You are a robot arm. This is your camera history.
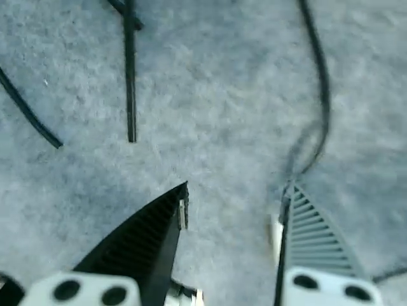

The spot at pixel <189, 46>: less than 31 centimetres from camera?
yes
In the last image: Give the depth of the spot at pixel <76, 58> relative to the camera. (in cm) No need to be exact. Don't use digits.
nineteen centimetres
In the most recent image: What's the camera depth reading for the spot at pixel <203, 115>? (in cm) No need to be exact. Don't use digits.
nineteen centimetres
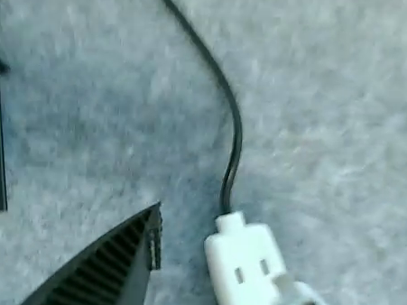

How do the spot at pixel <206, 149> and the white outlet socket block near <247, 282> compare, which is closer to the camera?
the white outlet socket block near <247, 282>
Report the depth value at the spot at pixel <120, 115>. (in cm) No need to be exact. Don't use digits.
twenty-four centimetres
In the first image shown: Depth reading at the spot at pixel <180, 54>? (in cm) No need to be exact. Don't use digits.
nineteen centimetres
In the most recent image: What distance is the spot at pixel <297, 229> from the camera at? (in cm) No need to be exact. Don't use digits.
twenty centimetres
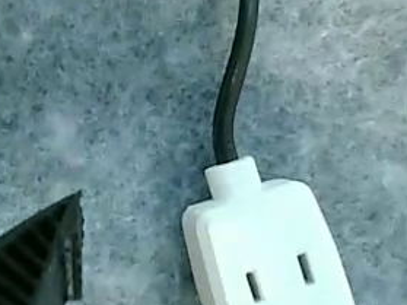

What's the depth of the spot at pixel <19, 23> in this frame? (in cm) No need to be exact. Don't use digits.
twenty-one centimetres
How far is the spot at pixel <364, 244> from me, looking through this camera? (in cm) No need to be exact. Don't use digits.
twenty-two centimetres
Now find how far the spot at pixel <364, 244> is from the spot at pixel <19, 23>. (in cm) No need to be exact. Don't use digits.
thirteen centimetres
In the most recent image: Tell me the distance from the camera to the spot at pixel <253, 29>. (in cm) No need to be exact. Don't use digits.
twenty-one centimetres
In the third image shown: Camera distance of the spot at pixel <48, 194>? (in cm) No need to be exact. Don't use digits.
twenty-one centimetres
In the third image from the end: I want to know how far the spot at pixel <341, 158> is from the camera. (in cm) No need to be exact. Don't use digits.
twenty centimetres
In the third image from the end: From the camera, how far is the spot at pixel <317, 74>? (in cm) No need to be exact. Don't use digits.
eighteen centimetres
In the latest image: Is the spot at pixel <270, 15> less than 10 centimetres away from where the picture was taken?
no
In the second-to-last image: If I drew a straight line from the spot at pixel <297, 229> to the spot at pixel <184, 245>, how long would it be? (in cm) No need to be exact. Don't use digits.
six centimetres
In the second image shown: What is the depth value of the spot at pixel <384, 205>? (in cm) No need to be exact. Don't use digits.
nineteen centimetres
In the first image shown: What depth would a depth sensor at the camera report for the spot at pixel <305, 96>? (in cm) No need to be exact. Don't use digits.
nineteen centimetres
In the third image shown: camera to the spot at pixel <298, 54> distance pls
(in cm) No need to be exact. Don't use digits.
twenty-two centimetres
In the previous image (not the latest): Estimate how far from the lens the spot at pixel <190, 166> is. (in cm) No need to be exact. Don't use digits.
twenty-two centimetres
